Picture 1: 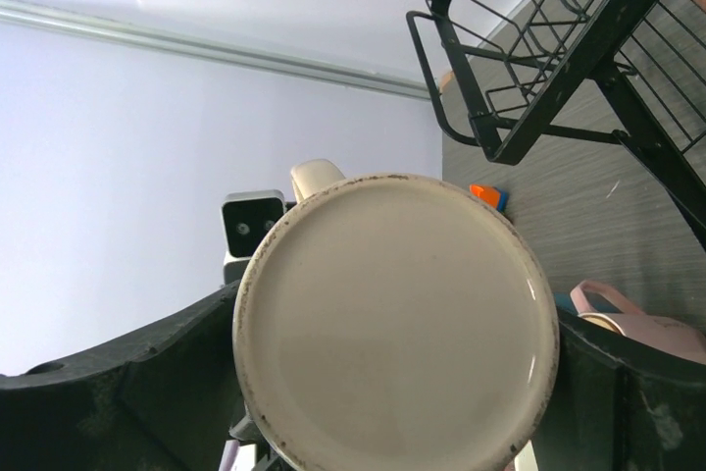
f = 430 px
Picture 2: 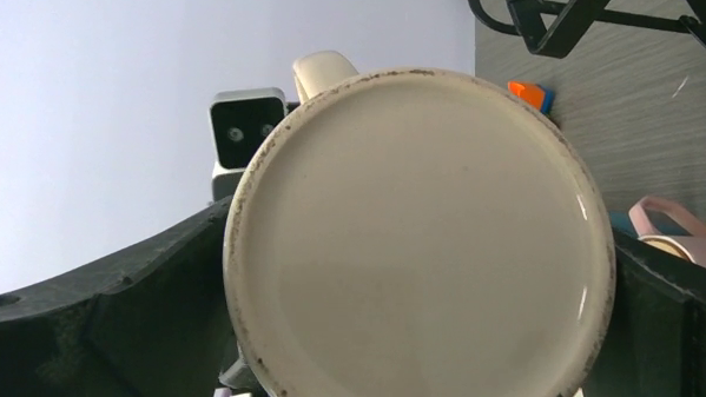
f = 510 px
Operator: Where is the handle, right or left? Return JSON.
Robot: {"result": "right"}
